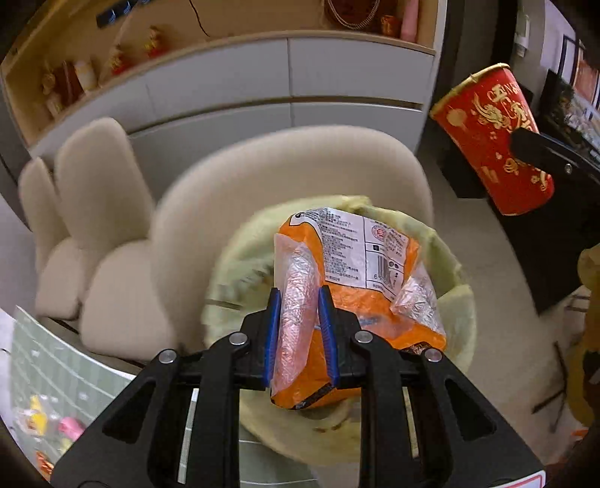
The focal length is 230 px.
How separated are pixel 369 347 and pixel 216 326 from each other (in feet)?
0.401

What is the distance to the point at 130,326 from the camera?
530 mm

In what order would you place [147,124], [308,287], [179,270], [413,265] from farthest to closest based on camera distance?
[147,124]
[179,270]
[413,265]
[308,287]

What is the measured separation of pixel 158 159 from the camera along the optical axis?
66.1 cm

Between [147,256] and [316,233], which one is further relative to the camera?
[147,256]

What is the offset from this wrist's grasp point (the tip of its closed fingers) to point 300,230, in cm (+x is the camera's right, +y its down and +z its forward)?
(0.2, -4.0, 0.7)

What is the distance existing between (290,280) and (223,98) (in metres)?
0.629

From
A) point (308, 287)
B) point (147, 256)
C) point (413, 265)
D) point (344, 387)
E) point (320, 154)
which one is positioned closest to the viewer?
point (344, 387)

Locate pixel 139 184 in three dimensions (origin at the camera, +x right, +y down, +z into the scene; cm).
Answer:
(-43.8, -15.4, 51.6)

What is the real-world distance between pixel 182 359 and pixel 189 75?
2.223 ft

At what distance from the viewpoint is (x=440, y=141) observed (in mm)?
1838

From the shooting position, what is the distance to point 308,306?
0.351 ft

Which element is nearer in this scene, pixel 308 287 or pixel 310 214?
pixel 308 287

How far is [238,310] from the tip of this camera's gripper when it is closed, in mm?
64

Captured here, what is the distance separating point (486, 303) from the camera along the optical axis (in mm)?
939

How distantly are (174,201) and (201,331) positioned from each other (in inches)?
5.49

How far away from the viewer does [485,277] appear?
3.361ft

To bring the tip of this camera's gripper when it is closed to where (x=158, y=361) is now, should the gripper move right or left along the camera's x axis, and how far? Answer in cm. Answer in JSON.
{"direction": "left", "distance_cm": 4.7}

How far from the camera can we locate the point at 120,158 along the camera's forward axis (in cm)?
46.1

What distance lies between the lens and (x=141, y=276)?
2.074 ft

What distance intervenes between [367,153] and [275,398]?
23.9 cm

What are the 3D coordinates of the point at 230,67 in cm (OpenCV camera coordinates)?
(-17.6, -45.2, 46.4)

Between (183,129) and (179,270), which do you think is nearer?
(179,270)

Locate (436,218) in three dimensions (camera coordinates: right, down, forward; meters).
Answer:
(0.888, -0.134, 1.273)

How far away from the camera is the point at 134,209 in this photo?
1.834 feet

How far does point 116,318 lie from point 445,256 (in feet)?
2.750

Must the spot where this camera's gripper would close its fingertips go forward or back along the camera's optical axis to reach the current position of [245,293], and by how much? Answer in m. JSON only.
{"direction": "forward", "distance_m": 0.046}
